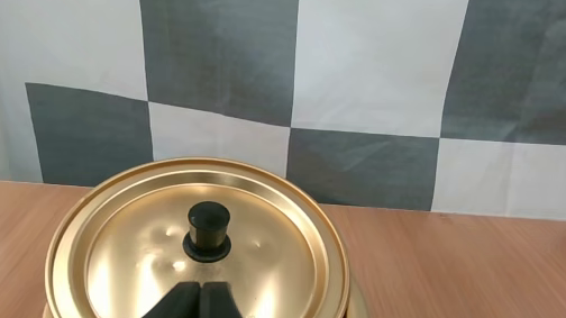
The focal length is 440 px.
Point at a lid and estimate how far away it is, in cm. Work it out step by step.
Location: (169, 223)
Endpoints: (49, 250), (347, 271)
Apparent span = √((347 − 49)² + (271 − 250)²) = 299 px
Physical span ≈ 16.9 cm
Depth = focal length × physical span / apparent span = 440 × 16.9 / 299 = 24.9 cm
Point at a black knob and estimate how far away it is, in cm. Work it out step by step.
Location: (206, 243)
Endpoints: (207, 201), (207, 262)
Apparent span = 262 − 201 = 61 px
Physical span ≈ 3.3 cm
Depth = focal length × physical span / apparent span = 440 × 3.3 / 61 = 23.8 cm
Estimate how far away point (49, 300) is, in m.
0.217
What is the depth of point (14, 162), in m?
0.556
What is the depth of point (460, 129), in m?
0.446
